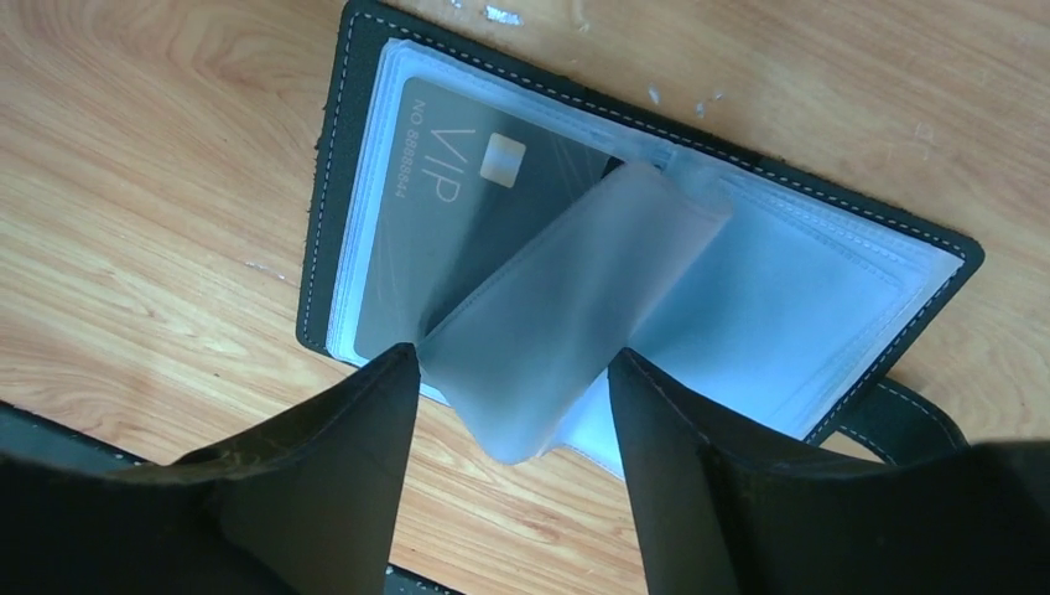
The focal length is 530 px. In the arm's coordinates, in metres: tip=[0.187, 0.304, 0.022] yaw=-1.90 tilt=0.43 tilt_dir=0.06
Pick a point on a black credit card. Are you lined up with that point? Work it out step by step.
Black credit card: at (490, 174)
Spot straight below the gripper: (498, 359)
Error right in the image ≈ 0.000 m
Error up in the image ≈ 0.052 m
Image right, in the arm's axes = (cos(yaw), sin(yaw)) = (cos(-1.90), sin(-1.90)) = (-0.323, -0.946)
Image up, in the arm's axes = (-sin(yaw), cos(yaw)) = (0.946, -0.323)
Move = error right × image right + error up × image up = 0.000 × (-0.323, -0.946) + 0.052 × (0.946, -0.323) = (0.049, -0.017) m
Target = tip + move = (0.187, 0.304) + (0.049, -0.017) = (0.236, 0.287) m
Length of the move = √(0.049² + (-0.017)²) = 0.052 m
Lined up (within 0.02 m)? 0.052 ≥ 0.02, so no
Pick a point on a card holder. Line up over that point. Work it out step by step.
Card holder: at (877, 234)
Spot straight below the gripper: (498, 359)
Error right in the image ≈ 0.089 m
Error up in the image ≈ 0.041 m
Image right, in the arm's axes = (cos(yaw), sin(yaw)) = (cos(-1.90), sin(-1.90)) = (-0.323, -0.946)
Image up, in the arm's axes = (-sin(yaw), cos(yaw)) = (0.946, -0.323)
Move = error right × image right + error up × image up = 0.089 × (-0.323, -0.946) + 0.041 × (0.946, -0.323) = (0.010, -0.097) m
Target = tip + move = (0.187, 0.304) + (0.010, -0.097) = (0.197, 0.207) m
Length of the move = √(0.010² + (-0.097)²) = 0.098 m
Lined up to begin with (within 0.02 m)? 0.098 ≥ 0.02, so no
